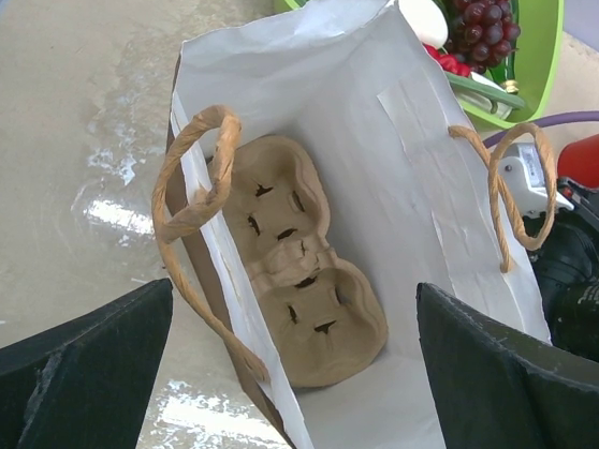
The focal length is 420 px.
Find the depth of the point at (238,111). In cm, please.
roughly 27.0 centimeters
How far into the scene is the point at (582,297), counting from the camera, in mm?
roughly 301 millimeters
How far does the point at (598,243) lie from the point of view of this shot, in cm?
roughly 35.9 centimeters
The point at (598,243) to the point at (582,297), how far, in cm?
roughly 8.8 centimeters
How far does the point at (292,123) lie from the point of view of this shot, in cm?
roughly 34.0 centimeters
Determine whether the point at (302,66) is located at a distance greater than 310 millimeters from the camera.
no
